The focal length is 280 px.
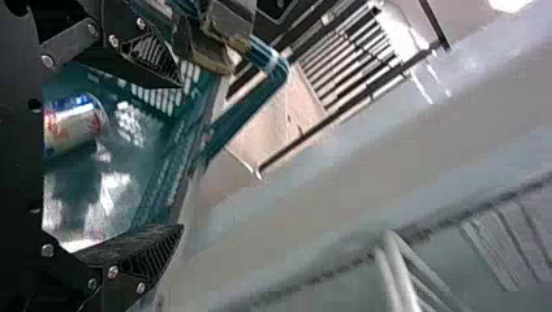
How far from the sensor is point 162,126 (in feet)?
1.343

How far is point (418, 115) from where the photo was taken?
161 millimetres

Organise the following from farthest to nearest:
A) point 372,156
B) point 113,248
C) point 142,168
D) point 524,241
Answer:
point 142,168, point 524,241, point 372,156, point 113,248

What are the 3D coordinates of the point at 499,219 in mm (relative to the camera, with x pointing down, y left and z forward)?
(45, -153, 196)

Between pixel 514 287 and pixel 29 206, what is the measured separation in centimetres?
35.4

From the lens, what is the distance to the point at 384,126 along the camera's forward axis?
171 mm

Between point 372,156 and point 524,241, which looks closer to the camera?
point 372,156

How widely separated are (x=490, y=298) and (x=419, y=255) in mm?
122

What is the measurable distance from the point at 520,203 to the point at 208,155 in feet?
0.798

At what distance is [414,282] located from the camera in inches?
7.28

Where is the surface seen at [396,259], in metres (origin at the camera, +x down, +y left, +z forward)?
(0.061, -0.068, 0.164)

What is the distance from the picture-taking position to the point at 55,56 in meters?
0.098

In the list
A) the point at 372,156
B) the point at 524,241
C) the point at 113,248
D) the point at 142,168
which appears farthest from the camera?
the point at 142,168

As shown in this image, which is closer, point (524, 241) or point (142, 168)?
point (524, 241)

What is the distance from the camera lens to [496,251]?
0.221 metres

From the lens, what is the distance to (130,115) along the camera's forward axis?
380mm

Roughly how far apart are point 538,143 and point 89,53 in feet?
0.764

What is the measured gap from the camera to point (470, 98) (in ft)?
0.491

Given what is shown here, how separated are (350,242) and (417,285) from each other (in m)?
0.050

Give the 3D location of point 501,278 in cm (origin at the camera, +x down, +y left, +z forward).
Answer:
(11.0, -19.5, 24.7)

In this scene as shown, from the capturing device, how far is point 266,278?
0.244 meters

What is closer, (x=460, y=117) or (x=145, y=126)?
(x=460, y=117)
